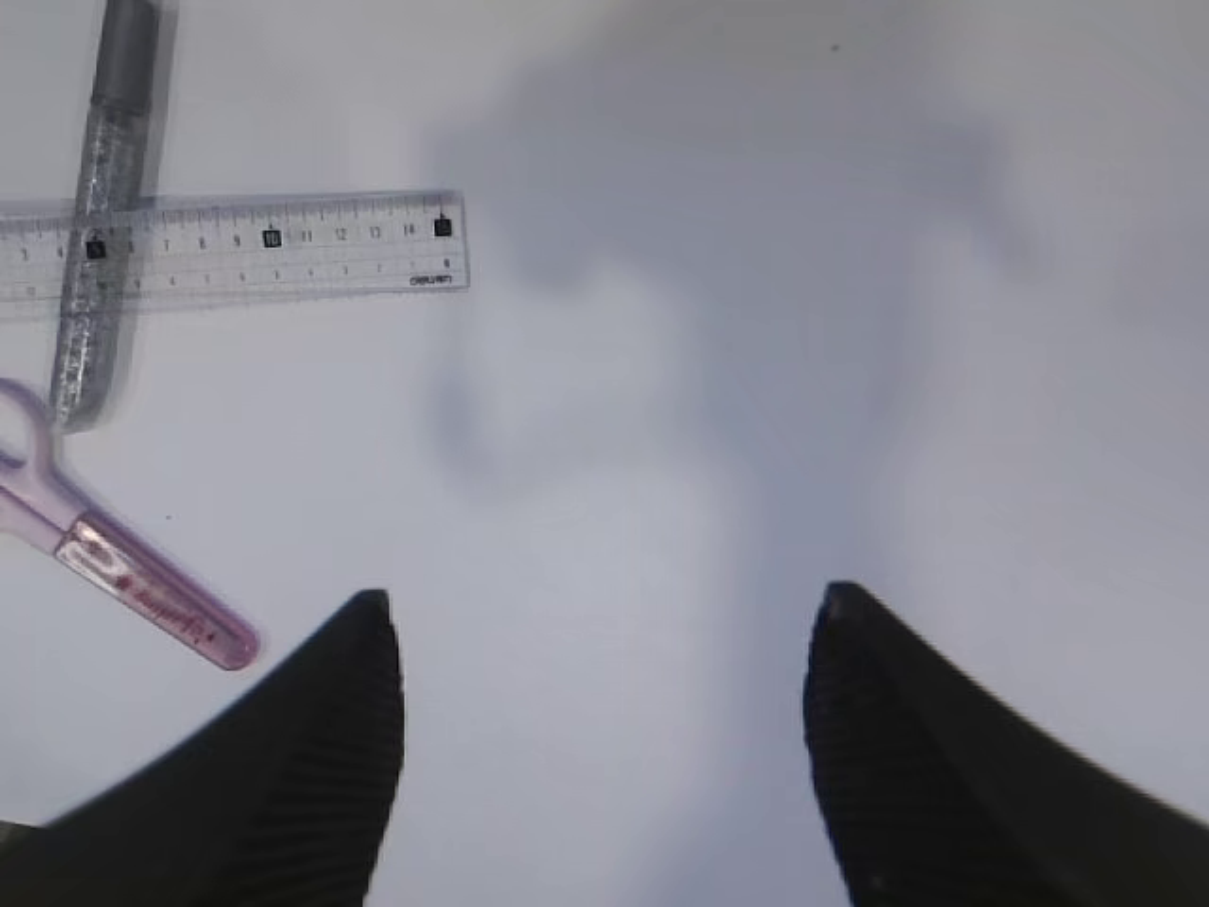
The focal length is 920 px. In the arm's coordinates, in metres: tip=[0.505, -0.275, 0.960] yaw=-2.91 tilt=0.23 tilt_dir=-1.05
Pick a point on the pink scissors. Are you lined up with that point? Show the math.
Pink scissors: pixel (44, 511)
Going straight down, the gripper lands at: (624, 387)
Error right in the image ≈ -0.184 m
Error up in the image ≈ -0.041 m
Image right, in the arm's axes = (cos(yaw), sin(yaw)) = (cos(-2.91), sin(-2.91)) = (-0.973, -0.230)
Image up, in the arm's axes = (-sin(yaw), cos(yaw)) = (0.230, -0.973)
Move = error right × image right + error up × image up = -0.184 × (-0.973, -0.230) + (-0.041) × (0.230, -0.973) = (0.170, 0.082) m
Goal = tip + move = (0.505, -0.275) + (0.170, 0.082) = (0.675, -0.193) m
Distance to move = √(0.170² + 0.082²) = 0.189 m
Lined up (within 0.02 m)? 0.189 ≥ 0.02, so no
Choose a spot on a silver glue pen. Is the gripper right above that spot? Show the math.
Silver glue pen: pixel (116, 136)
Going straight down, the gripper lands at: (624, 387)
Error right in the image ≈ -0.149 m
Error up in the image ≈ 0.073 m
Image right, in the arm's axes = (cos(yaw), sin(yaw)) = (cos(-2.91), sin(-2.91)) = (-0.973, -0.230)
Image up, in the arm's axes = (-sin(yaw), cos(yaw)) = (0.230, -0.973)
Move = error right × image right + error up × image up = -0.149 × (-0.973, -0.230) + 0.073 × (0.230, -0.973) = (0.162, -0.037) m
Goal = tip + move = (0.505, -0.275) + (0.162, -0.037) = (0.667, -0.312) m
Distance to move = √(0.162² + (-0.037)²) = 0.166 m
Lined up (within 0.02 m)? 0.166 ≥ 0.02, so no
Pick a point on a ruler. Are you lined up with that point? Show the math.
Ruler: pixel (203, 254)
Going straight down, the gripper lands at: (624, 387)
Error right in the image ≈ -0.128 m
Error up in the image ≈ 0.040 m
Image right, in the arm's axes = (cos(yaw), sin(yaw)) = (cos(-2.91), sin(-2.91)) = (-0.973, -0.230)
Image up, in the arm's axes = (-sin(yaw), cos(yaw)) = (0.230, -0.973)
Move = error right × image right + error up × image up = -0.128 × (-0.973, -0.230) + 0.040 × (0.230, -0.973) = (0.134, -0.009) m
Goal = tip + move = (0.505, -0.275) + (0.134, -0.009) = (0.639, -0.284) m
Distance to move = √(0.134² + (-0.009)²) = 0.134 m
Lined up (within 0.02 m)? 0.134 ≥ 0.02, so no
